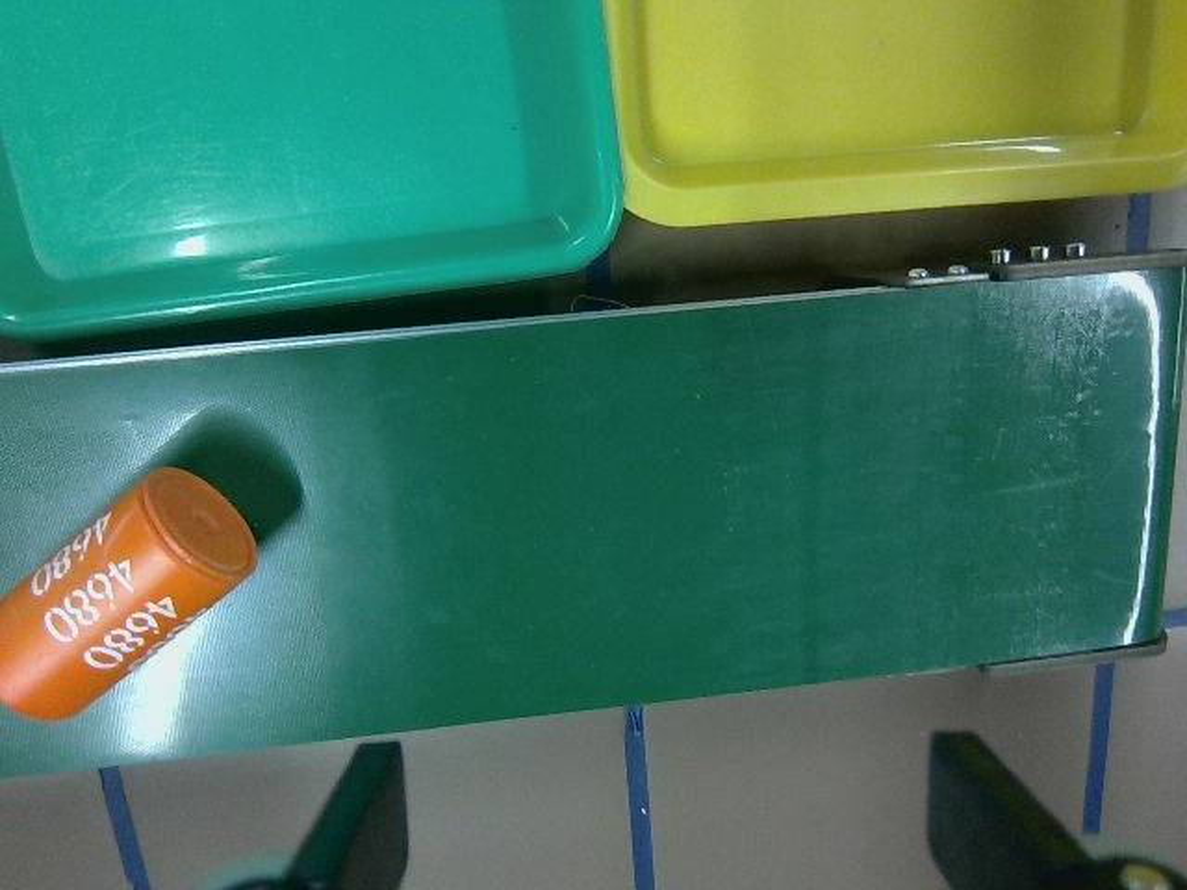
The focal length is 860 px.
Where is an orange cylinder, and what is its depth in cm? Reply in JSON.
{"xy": [171, 547], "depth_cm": 26.4}
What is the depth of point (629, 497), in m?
0.311
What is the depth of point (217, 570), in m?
0.271
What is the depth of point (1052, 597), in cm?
33.5
